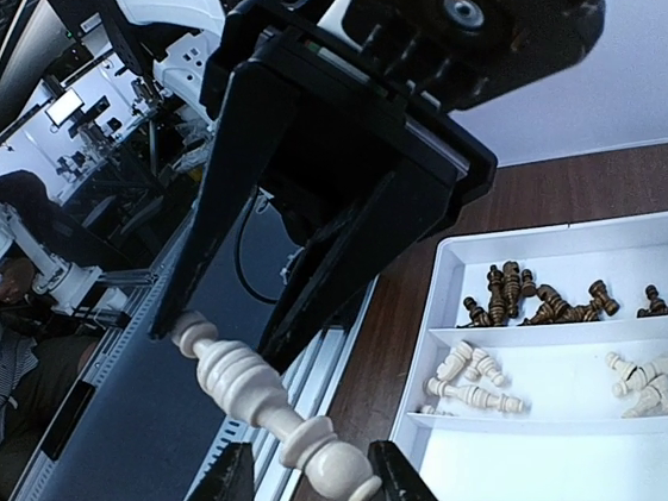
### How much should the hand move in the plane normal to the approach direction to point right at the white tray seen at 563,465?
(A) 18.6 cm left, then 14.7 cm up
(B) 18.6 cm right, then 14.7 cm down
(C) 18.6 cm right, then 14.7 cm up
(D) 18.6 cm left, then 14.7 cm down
B

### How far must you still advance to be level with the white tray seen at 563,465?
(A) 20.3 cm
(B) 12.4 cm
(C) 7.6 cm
C

